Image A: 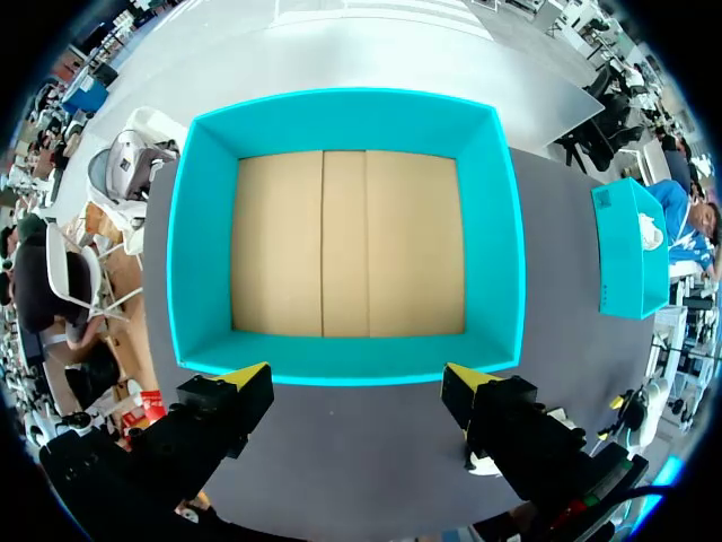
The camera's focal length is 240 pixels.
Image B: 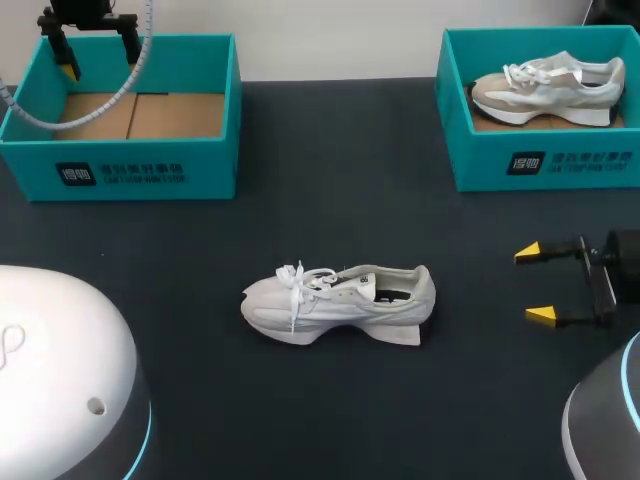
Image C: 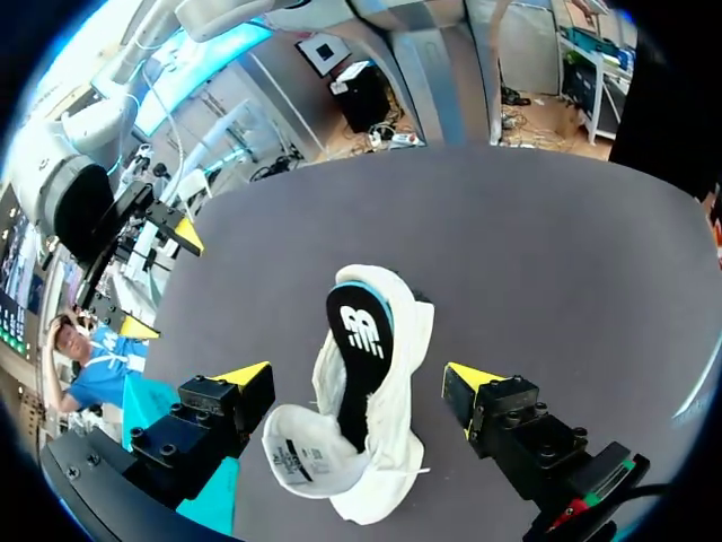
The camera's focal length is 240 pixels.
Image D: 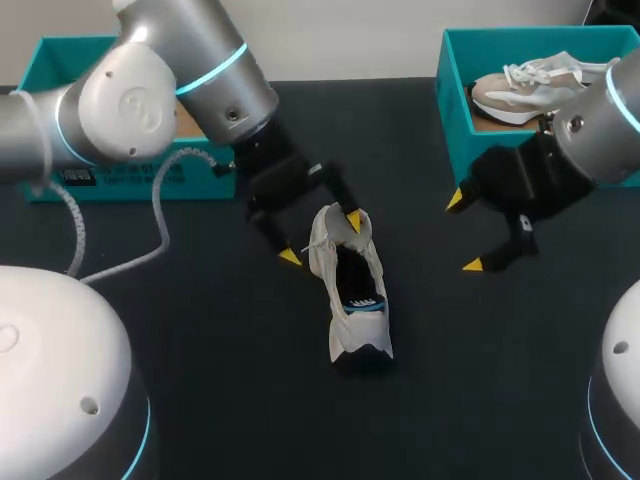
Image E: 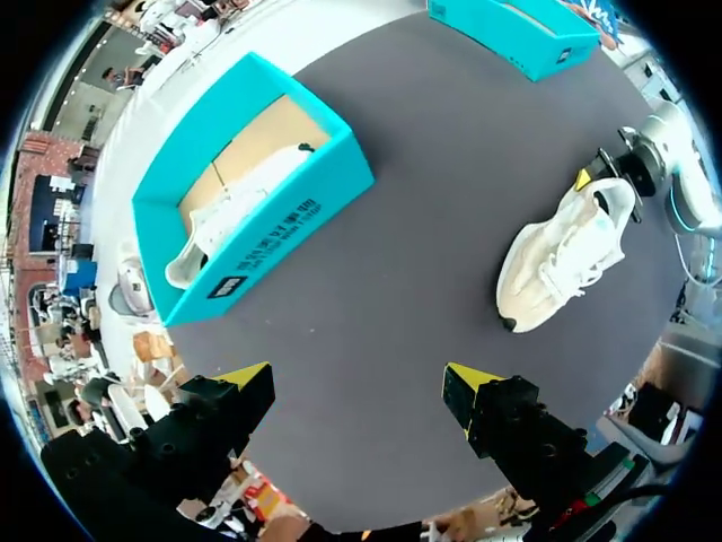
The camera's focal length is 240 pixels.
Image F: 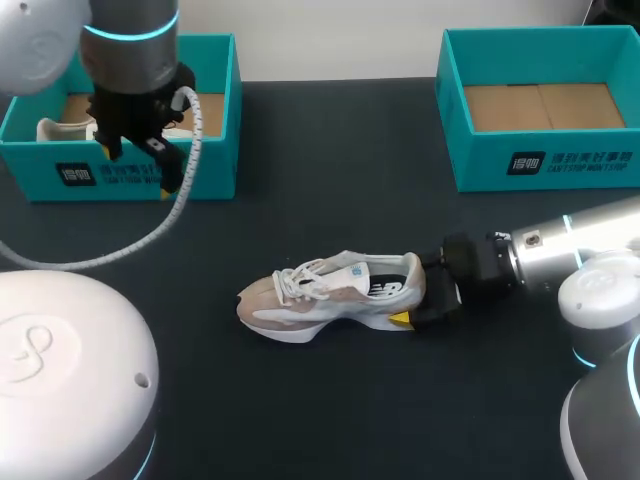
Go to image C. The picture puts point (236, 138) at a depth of two hundred forty-four centimetres.
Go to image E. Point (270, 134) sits thirty-six centimetres from the camera.
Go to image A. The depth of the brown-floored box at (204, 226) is twenty-six centimetres.
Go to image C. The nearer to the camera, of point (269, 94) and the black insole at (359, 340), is the black insole at (359, 340).
